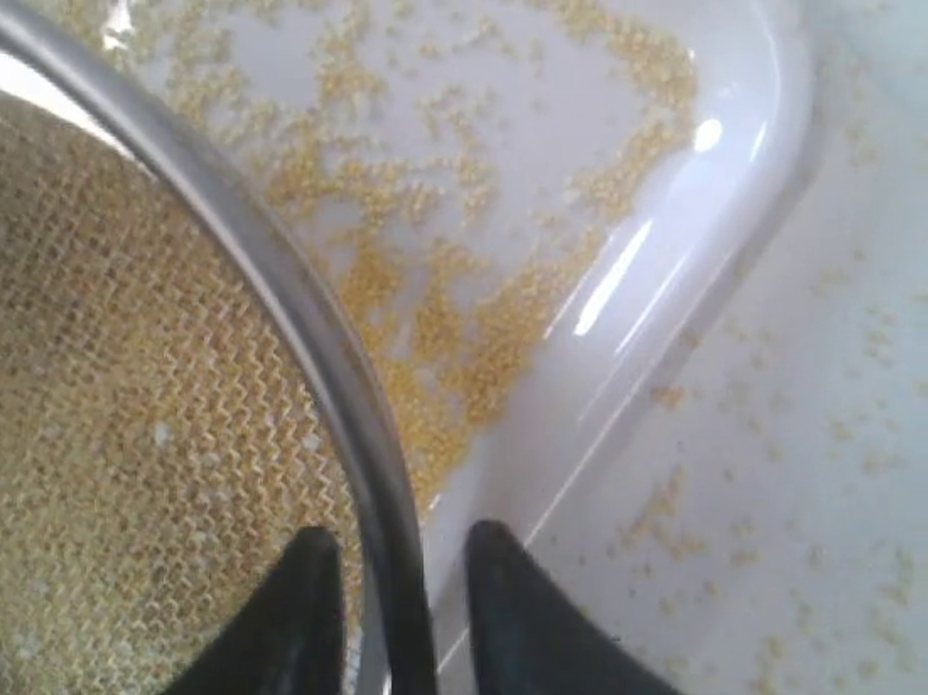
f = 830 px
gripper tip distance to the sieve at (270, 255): 58 mm
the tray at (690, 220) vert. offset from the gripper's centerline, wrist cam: 49 mm up
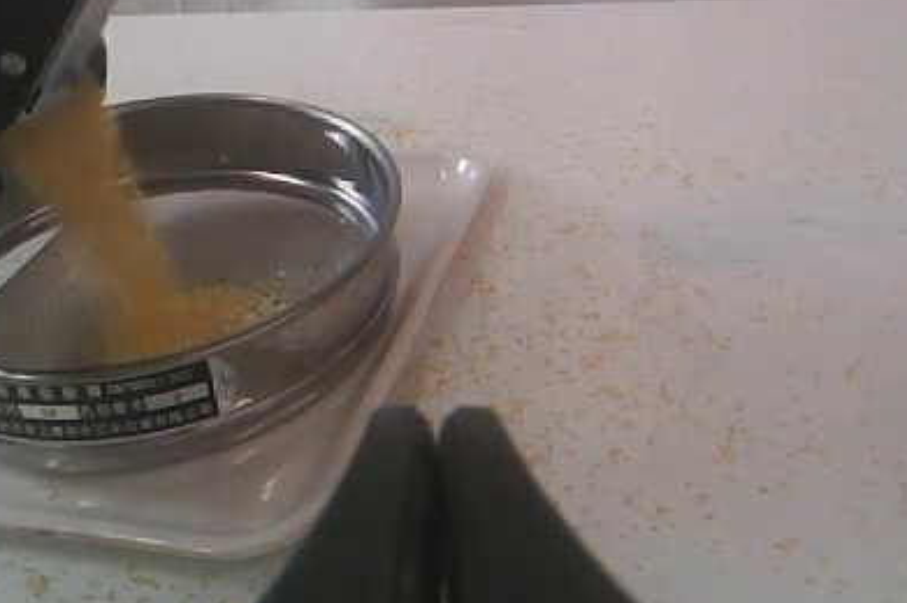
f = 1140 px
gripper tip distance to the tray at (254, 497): 271 mm
